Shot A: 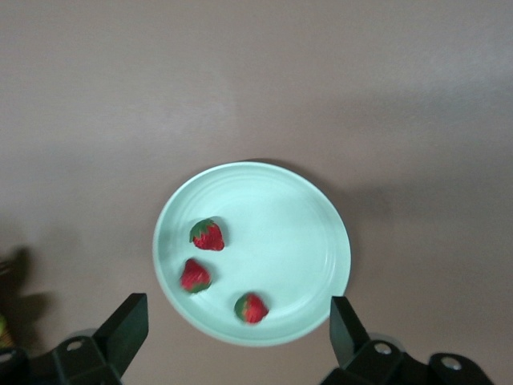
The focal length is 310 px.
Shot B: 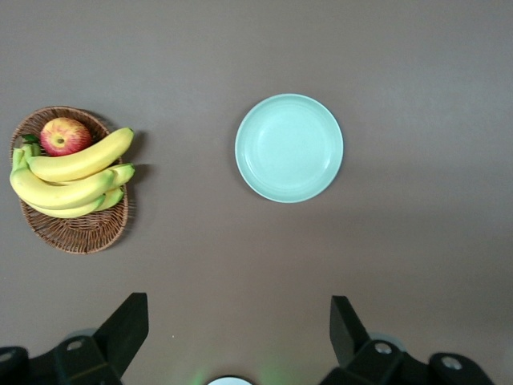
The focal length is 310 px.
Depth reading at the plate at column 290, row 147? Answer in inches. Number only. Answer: 23.3
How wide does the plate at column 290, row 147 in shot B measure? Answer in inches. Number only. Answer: 7.8
